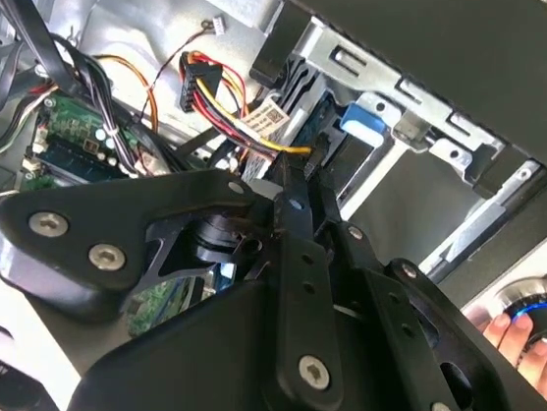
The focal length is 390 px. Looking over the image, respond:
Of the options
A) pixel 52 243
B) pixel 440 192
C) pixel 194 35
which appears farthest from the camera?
pixel 194 35

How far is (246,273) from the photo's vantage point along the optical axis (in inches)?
4.25

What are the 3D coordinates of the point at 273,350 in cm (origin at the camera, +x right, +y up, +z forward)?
(0.0, -2.4, 6.5)

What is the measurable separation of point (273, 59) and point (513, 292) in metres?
0.38

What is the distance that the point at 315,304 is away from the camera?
0.08 meters

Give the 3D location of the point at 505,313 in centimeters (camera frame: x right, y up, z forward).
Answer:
(23.1, -10.7, 38.4)

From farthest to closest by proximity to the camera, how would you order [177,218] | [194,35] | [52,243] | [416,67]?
[194,35]
[416,67]
[177,218]
[52,243]

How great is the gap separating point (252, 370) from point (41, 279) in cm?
3.8

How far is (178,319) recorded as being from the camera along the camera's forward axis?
0.07m

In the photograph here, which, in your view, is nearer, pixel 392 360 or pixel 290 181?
pixel 392 360

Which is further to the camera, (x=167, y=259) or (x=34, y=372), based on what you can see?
(x=167, y=259)

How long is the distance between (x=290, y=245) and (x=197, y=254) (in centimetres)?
2.9

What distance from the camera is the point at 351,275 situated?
107 millimetres

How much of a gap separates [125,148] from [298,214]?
0.574ft

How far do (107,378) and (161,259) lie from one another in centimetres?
4.3

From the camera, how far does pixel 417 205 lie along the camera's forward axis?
226 millimetres

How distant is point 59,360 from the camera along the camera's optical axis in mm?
62

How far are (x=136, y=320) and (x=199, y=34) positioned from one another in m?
0.30

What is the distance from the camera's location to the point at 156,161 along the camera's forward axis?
26.3cm

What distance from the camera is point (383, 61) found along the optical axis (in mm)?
121

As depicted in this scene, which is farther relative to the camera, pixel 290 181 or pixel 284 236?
pixel 290 181

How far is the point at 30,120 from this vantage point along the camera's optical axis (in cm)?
30.8

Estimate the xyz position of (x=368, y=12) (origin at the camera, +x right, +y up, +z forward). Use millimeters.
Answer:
(27, 56, 111)
